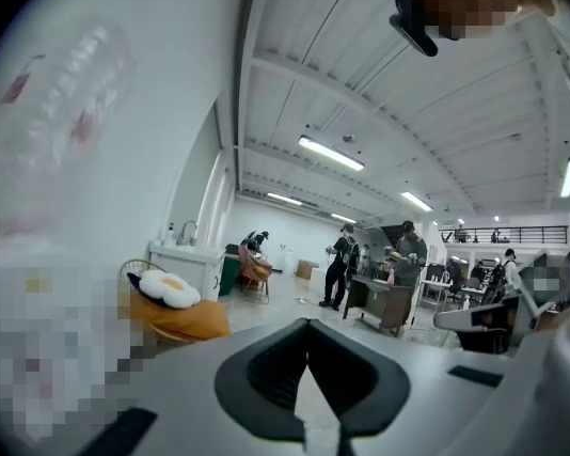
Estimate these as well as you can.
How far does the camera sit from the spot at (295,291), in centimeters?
371.0 cm.
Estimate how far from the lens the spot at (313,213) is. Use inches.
193.7 in.
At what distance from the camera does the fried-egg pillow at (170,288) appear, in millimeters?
660 mm.
